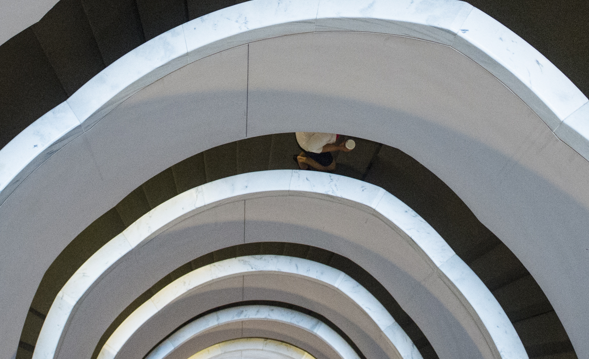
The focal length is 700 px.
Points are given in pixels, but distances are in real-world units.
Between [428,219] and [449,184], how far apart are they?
1933 mm

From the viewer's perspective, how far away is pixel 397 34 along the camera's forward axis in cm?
596

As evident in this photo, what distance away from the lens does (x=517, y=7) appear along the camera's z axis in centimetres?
584

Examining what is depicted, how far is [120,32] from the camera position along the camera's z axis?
6.51 metres

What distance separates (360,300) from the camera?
500 inches

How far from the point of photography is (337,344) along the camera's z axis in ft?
51.4

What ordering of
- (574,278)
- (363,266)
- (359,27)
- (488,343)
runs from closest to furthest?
(359,27) < (574,278) < (488,343) < (363,266)

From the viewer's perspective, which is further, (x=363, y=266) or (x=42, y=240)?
(x=363, y=266)

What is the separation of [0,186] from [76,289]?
140 inches

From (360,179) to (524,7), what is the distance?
4.34 meters

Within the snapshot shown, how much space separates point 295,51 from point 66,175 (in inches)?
101

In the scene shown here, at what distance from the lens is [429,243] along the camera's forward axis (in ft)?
30.6

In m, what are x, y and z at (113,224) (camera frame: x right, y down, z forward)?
(-2.56, 0.64, 9.85)

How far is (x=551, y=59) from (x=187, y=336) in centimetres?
1130

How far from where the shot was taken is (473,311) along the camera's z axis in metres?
9.15

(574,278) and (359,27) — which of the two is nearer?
(359,27)

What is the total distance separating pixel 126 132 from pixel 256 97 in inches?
53.7

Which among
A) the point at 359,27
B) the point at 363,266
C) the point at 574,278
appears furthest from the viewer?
the point at 363,266

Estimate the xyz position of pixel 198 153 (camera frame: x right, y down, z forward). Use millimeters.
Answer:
(-1279, -347, 9305)

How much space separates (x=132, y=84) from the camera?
235 inches

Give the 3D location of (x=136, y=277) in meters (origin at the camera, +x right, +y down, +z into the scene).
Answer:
(-2.42, 1.49, 10.71)

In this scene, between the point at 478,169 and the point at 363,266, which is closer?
the point at 478,169

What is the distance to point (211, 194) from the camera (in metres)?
9.38
